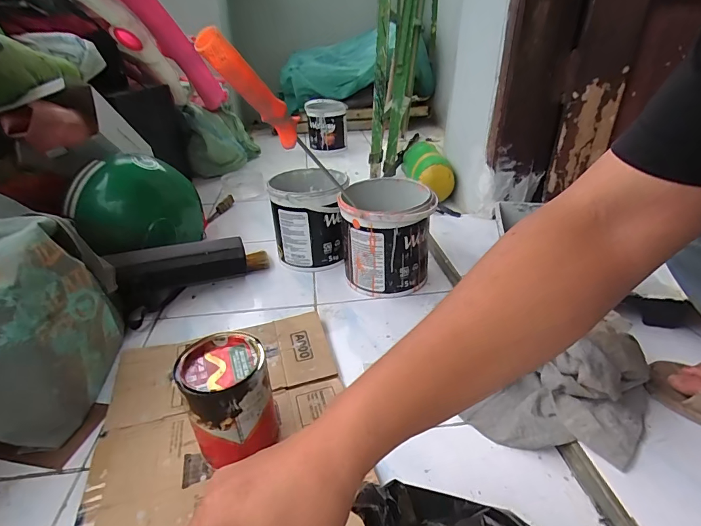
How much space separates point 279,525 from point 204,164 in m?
1.451

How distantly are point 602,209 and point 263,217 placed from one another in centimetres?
109.0

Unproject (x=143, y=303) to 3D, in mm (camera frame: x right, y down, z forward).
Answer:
(-407, 80, 777)

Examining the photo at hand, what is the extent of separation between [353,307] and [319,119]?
1.260 metres

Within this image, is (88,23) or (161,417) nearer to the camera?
(161,417)

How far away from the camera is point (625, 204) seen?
0.243 meters

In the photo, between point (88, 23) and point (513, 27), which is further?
point (88, 23)

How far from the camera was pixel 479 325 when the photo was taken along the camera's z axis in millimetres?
241

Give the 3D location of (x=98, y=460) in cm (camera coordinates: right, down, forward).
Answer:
(-31.5, 24.7, 49.5)

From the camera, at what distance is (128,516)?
0.433 metres

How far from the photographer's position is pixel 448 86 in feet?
8.487

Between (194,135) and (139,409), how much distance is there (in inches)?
44.33

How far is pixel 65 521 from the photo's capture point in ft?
1.444

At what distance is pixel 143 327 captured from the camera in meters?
0.730

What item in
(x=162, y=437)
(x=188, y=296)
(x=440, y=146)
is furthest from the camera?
(x=440, y=146)

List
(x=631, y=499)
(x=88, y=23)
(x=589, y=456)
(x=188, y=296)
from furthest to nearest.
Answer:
(x=88, y=23)
(x=188, y=296)
(x=589, y=456)
(x=631, y=499)

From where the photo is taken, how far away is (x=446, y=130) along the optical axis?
2343mm

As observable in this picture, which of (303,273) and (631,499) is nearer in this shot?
(631,499)

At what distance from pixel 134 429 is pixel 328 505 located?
44.3cm

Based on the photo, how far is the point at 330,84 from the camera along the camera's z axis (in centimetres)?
218.1

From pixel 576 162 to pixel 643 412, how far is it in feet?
2.258

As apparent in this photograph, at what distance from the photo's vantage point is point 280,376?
598 millimetres

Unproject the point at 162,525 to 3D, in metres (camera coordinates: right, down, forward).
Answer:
(-0.201, 0.279, 0.423)
